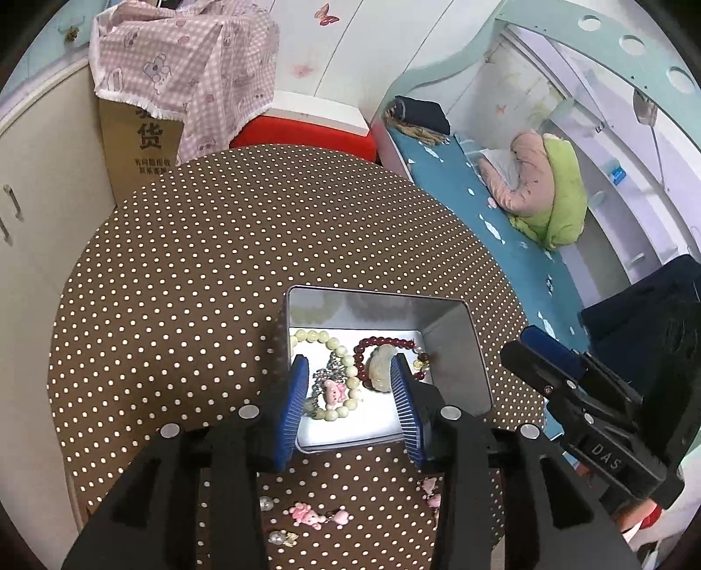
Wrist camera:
Say which is more distant from the camera: the spot at (274, 482) or the spot at (303, 133).

spot at (303, 133)

The spot at (290, 185): how much farther than the spot at (287, 306)? I need it in m.

0.149

From where the camera is, is the spot at (282, 108) the more distant one compared to the spot at (518, 410)?

Yes.

